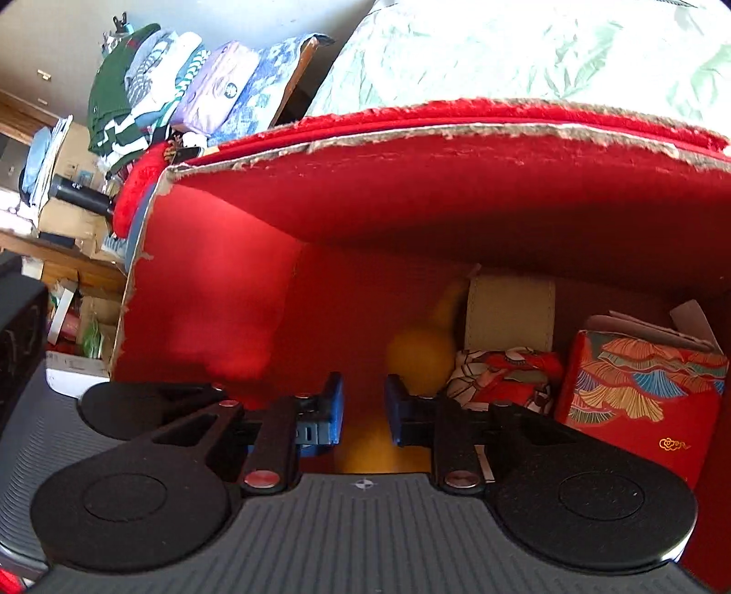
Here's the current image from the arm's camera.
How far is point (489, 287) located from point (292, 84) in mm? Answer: approx. 392 mm
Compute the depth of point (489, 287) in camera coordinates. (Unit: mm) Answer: approx. 160 mm
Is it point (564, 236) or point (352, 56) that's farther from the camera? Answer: point (352, 56)
